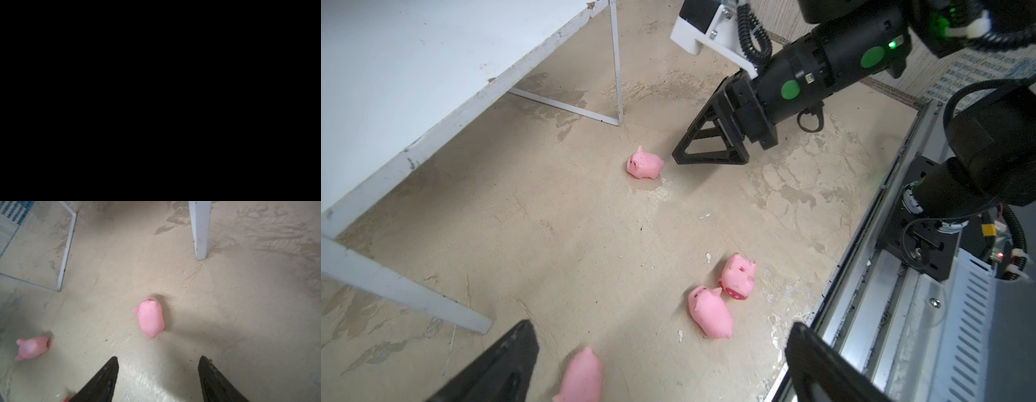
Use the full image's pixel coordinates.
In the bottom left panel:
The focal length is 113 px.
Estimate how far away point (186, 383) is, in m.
0.123
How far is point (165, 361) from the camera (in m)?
0.136
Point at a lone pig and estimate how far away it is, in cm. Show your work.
Pixel: (150, 317)
Endpoints: (139, 322), (162, 312)
Apparent size = sqrt((162 - 139)^2 + (322 - 312)^2) = 25 px
Actual size: about 3.0 cm
Distance from the camera = focal length * actual size / apparent size = 113 * 3.0 / 25 = 13.6 cm
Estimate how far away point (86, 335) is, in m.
0.184
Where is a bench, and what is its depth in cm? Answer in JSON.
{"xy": [201, 231], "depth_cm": 10.9}
